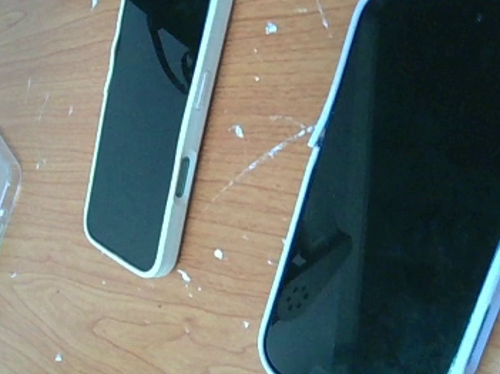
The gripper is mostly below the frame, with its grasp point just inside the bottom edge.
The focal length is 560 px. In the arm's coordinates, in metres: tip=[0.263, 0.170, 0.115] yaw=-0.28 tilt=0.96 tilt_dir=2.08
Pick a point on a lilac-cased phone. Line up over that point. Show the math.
Lilac-cased phone: pixel (435, 219)
Where the gripper would land: (460, 314)
Gap right in the picture ≈ -0.007 m
Gap up in the picture ≈ 0.027 m
Picture right, in the arm's axes = (cos(yaw), sin(yaw)) = (cos(-0.28), sin(-0.28)) = (0.961, -0.276)
Picture up, in the arm's axes = (-sin(yaw), cos(yaw)) = (0.276, 0.961)
Move = gap right × picture right + gap up × picture up = -0.007 × (0.961, -0.276) + 0.027 × (0.276, 0.961) = (0.001, 0.028) m
New position = tip + move = (0.263, 0.170) + (0.001, 0.028) = (0.264, 0.198) m
Length of the move = √(0.001² + 0.028²) = 0.028 m
Lined up to begin with (within 0.02 m)? 0.028 ≥ 0.02, so no
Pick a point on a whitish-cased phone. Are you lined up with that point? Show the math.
Whitish-cased phone: pixel (153, 111)
Where the gripper would land: (460, 314)
Gap right in the picture ≈ -0.144 m
Gap up in the picture ≈ 0.085 m
Picture right, in the arm's axes = (cos(yaw), sin(yaw)) = (cos(-0.28), sin(-0.28)) = (0.961, -0.276)
Picture up, in the arm's axes = (-sin(yaw), cos(yaw)) = (0.276, 0.961)
Move = gap right × picture right + gap up × picture up = -0.144 × (0.961, -0.276) + 0.085 × (0.276, 0.961) = (-0.115, 0.121) m
New position = tip + move = (0.263, 0.170) + (-0.115, 0.121) = (0.148, 0.291) m
Length of the move = √((-0.115)² + 0.121²) = 0.167 m
Lined up (within 0.02 m)? 0.167 ≥ 0.02, so no
